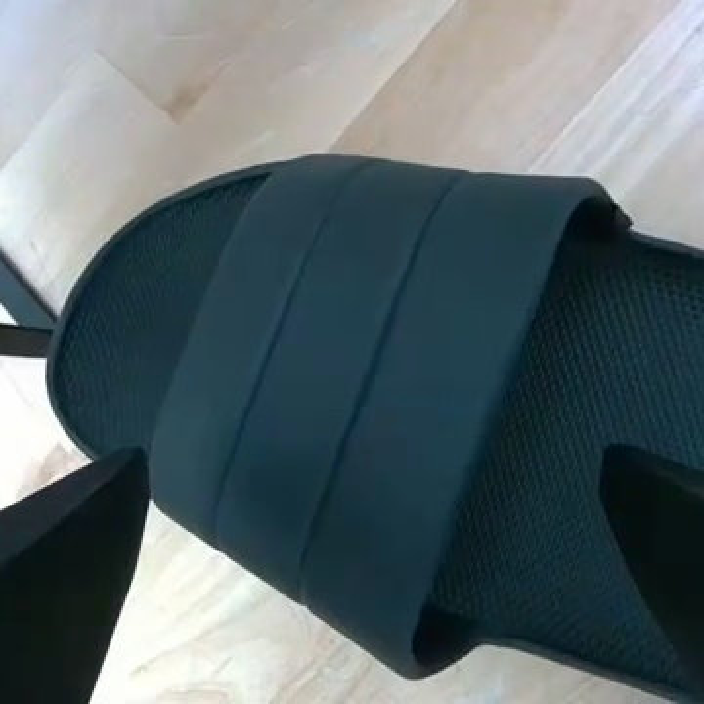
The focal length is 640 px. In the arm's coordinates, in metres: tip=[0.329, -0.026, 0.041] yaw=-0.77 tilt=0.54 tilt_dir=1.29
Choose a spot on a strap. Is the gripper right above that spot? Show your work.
Strap: pixel (319, 442)
Spot straight below the gripper: (376, 468)
Error right in the picture ≈ -0.010 m
Error up in the picture ≈ 0.004 m
Picture right, in the arm's axes = (cos(yaw), sin(yaw)) = (cos(-0.77), sin(-0.77)) = (0.718, -0.696)
Picture up, in the arm's axes = (-sin(yaw), cos(yaw)) = (0.696, 0.718)
Move = error right × picture right + error up × picture up = -0.010 × (0.718, -0.696) + 0.004 × (0.696, 0.718) = (-0.004, 0.010) m
Goal = tip + move = (0.329, -0.026) + (-0.004, 0.010) = (0.325, -0.016) m
Length of the move = √((-0.004)² + 0.010²) = 0.011 m
Lined up (within 0.02 m)? 0.011 < 0.02, so yes
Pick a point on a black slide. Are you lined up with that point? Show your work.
Black slide: pixel (376, 335)
Spot straight below the gripper: (376, 468)
Error right in the picture ≈ 0.002 m
Error up in the picture ≈ 0.023 m
Picture right, in the arm's axes = (cos(yaw), sin(yaw)) = (cos(-0.77), sin(-0.77)) = (0.718, -0.696)
Picture up, in the arm's axes = (-sin(yaw), cos(yaw)) = (0.696, 0.718)
Move = error right × picture right + error up × picture up = 0.002 × (0.718, -0.696) + 0.023 × (0.696, 0.718) = (0.017, 0.015) m
Goal = tip + move = (0.329, -0.026) + (0.017, 0.015) = (0.346, -0.011) m
Length of the move = √(0.017² + 0.015²) = 0.023 m
Lined up (within 0.02 m)? 0.023 ≥ 0.02, so no
